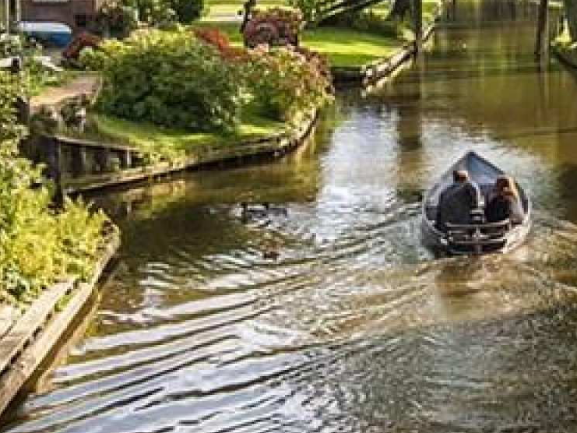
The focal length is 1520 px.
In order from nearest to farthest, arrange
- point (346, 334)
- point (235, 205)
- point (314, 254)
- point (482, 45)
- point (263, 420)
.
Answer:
point (263, 420) < point (346, 334) < point (314, 254) < point (235, 205) < point (482, 45)

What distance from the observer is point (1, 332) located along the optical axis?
16367mm

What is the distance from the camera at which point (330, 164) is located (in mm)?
30399

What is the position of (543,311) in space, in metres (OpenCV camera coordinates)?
(3.11, 1.17, 18.58)

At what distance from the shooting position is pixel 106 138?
28.7 metres

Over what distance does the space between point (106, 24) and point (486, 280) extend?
25599 mm

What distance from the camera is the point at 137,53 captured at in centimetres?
3179

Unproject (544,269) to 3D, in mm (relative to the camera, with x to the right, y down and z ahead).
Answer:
(3484, 715, 20657)

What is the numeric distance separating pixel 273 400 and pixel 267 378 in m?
0.72

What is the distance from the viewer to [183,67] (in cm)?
3159

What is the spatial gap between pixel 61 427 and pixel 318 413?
2528mm

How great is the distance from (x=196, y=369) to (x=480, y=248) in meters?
5.66

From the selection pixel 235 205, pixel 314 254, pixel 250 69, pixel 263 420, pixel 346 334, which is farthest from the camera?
pixel 250 69

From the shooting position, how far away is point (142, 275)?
69.3ft

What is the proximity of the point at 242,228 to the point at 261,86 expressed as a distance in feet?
36.6

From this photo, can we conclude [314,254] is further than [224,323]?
Yes

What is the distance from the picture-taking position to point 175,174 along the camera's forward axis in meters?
29.0

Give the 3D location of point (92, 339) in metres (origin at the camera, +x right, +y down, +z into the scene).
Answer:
(-2.30, 1.44, 17.92)

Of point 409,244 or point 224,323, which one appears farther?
point 409,244

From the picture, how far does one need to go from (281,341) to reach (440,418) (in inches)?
126

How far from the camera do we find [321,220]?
80.1ft

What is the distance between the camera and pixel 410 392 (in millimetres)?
15589

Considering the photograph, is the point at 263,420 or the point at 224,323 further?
the point at 224,323
